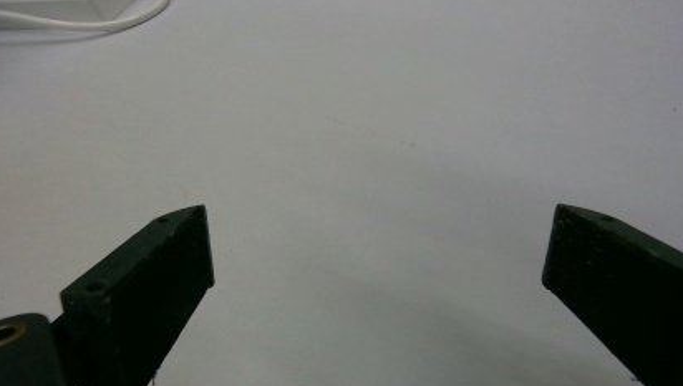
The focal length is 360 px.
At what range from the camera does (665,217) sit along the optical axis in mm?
145

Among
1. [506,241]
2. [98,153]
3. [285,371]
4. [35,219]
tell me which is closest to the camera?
[285,371]

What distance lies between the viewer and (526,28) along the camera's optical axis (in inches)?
9.58

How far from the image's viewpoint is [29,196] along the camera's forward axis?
0.632ft

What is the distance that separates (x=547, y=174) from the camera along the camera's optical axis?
0.540 ft

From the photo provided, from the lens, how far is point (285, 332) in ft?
0.436

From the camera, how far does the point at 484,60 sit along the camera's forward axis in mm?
225

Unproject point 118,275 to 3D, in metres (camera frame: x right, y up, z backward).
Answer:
(-0.038, -0.014, -0.062)

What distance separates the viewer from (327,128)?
20.1cm

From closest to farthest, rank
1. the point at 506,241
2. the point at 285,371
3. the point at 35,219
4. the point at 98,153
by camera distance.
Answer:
the point at 285,371 → the point at 506,241 → the point at 35,219 → the point at 98,153

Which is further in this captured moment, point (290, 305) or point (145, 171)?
point (145, 171)

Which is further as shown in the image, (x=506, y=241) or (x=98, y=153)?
(x=98, y=153)

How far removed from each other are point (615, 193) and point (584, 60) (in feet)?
0.341

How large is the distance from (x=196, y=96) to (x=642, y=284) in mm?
239

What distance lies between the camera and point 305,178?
0.590 ft

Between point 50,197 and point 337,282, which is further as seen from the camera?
point 50,197

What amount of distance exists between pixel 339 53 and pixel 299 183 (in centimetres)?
11.6

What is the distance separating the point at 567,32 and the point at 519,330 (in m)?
0.209

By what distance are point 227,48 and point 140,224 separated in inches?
6.20

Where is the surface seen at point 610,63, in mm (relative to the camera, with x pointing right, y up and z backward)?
(159, 76, -210)

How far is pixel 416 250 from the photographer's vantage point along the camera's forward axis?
148 mm

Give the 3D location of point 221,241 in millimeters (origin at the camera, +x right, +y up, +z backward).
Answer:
(-54, -22, -162)

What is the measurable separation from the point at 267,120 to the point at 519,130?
138mm
